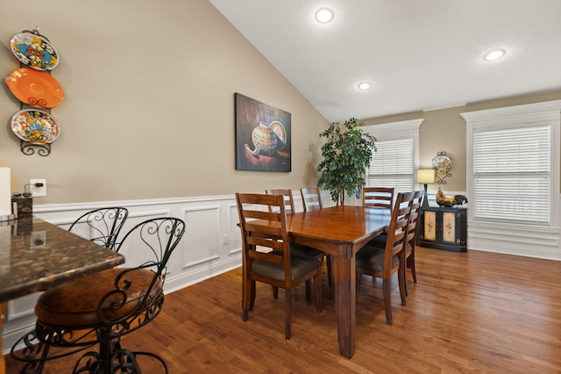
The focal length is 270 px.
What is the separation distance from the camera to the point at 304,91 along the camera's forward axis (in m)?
4.40

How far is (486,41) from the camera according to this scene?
2.85 m

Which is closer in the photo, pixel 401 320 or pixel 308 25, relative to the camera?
pixel 401 320

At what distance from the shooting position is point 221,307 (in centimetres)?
229

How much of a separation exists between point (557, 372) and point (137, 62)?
368 centimetres

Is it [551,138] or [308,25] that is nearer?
[308,25]

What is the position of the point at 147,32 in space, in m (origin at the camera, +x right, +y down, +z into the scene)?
(-1.23, -1.44, 2.49)

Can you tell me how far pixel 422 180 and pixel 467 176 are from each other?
64 cm

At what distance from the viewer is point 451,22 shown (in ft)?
8.83

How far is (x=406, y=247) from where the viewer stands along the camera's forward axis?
89.6 inches

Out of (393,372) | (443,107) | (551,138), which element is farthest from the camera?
(443,107)

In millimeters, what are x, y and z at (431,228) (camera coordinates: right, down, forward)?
(2340, 644, 4141)

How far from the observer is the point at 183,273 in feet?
9.12

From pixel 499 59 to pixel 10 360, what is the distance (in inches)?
202

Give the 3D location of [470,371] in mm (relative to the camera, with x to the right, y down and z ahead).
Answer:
(1072, 1042, 1512)

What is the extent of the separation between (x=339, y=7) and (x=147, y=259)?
3.12 metres

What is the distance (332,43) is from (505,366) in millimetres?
3294

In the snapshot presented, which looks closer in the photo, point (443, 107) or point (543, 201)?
point (543, 201)

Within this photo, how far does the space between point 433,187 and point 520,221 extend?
1193 mm

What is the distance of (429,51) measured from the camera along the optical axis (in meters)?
3.12

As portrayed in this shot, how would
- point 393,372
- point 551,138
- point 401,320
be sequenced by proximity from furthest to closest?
point 551,138 → point 401,320 → point 393,372

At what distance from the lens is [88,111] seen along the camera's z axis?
212 cm

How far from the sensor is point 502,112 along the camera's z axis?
389 cm
